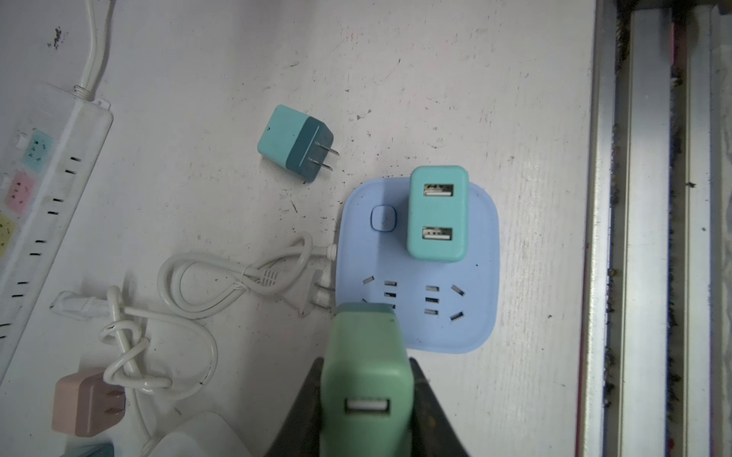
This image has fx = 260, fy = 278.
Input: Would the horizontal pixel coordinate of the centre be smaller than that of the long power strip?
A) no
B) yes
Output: A
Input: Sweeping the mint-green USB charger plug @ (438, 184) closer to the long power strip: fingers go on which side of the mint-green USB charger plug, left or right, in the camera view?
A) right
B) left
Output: A
